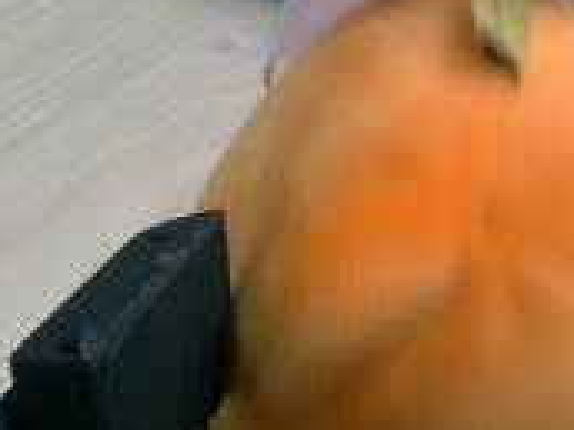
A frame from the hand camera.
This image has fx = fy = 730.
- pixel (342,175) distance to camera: 9.8 cm.
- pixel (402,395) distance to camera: 7.7 cm.
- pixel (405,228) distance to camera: 8.2 cm.
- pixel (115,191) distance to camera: 23.6 cm.
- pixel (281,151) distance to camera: 9.4 cm.
